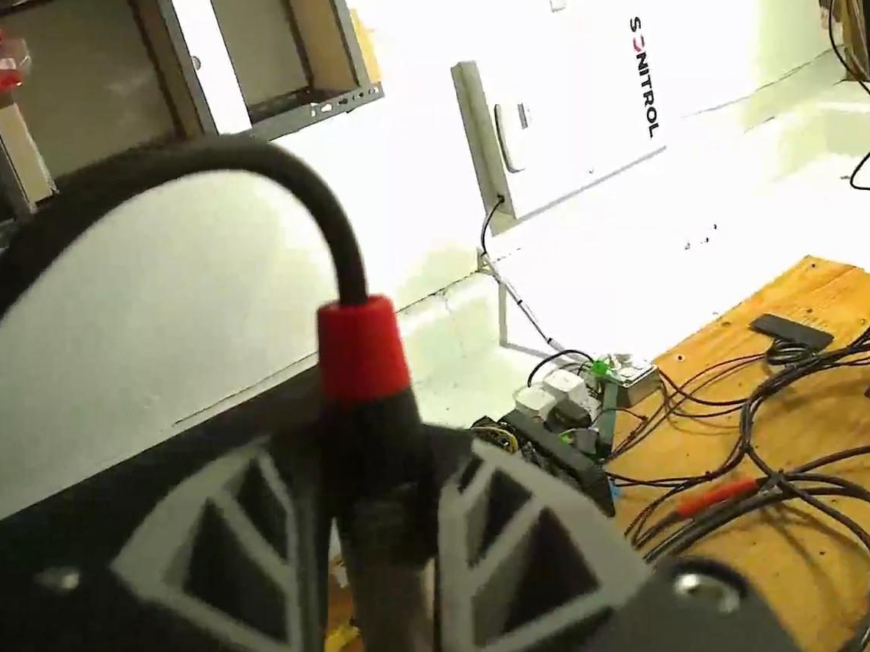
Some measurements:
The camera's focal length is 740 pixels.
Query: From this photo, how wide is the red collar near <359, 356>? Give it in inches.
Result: 0.5 inches
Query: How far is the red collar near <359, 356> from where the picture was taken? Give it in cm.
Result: 11.2 centimeters
